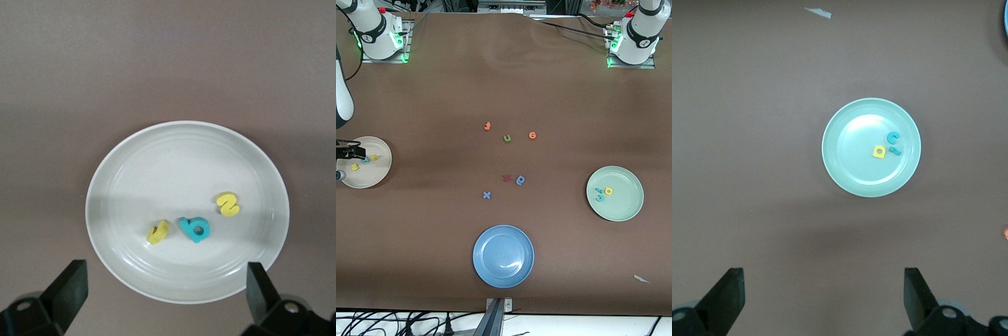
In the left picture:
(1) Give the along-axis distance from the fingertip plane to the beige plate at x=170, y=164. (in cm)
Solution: 11.0
